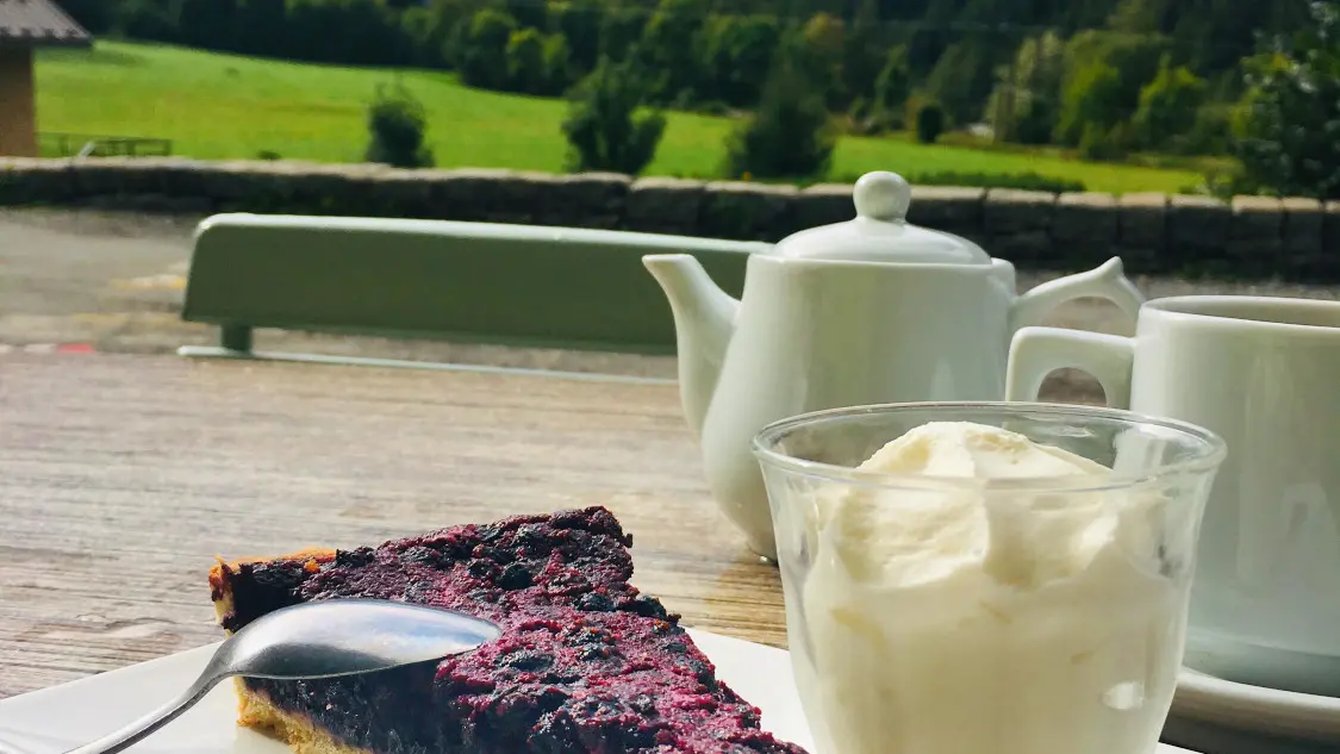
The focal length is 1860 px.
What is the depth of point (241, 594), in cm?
51.3
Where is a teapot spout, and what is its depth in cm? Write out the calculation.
Location: (696, 326)
Edges: (685, 255), (699, 431)
Apparent size = √((699 − 685)² + (431 − 255)²) = 177 px
Physical size ≈ 6.0 cm
Distance from the camera = focal length × physical size / apparent size = 1860 × 6.0 / 177 = 63.1 cm
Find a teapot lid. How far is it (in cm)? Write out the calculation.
Location: (880, 232)
Edges: (781, 240), (990, 259)
Apparent size = √((990 − 781)² + (259 − 240)²) = 210 px
Physical size ≈ 6.8 cm
Distance from the camera = focal length × physical size / apparent size = 1860 × 6.8 / 210 = 60.2 cm
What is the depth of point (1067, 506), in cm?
41.4
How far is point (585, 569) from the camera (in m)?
0.518
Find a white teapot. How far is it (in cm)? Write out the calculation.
Location: (847, 332)
Edges: (683, 388), (1121, 260)
Apparent size = √((1121 − 683)² + (388 − 260)²) = 456 px
Physical size ≈ 14.5 cm
Distance from the camera = focal length × physical size / apparent size = 1860 × 14.5 / 456 = 59.1 cm
